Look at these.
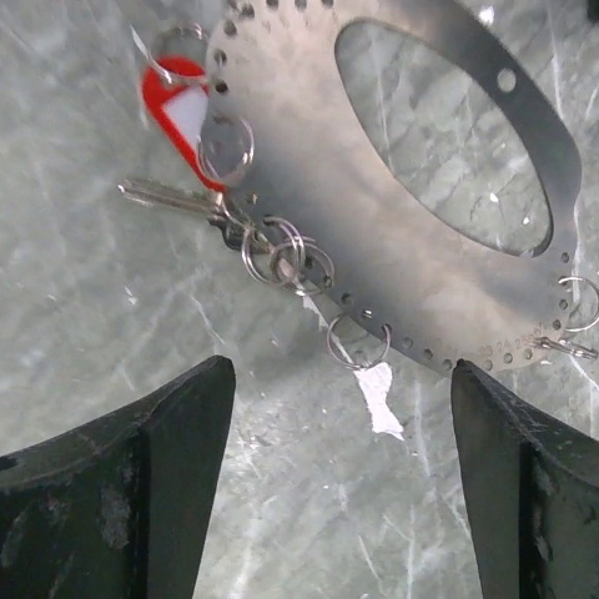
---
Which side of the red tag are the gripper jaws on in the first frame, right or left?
right
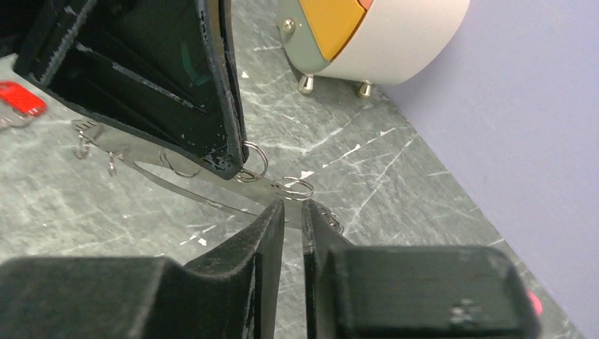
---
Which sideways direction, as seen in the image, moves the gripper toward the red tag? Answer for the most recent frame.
left
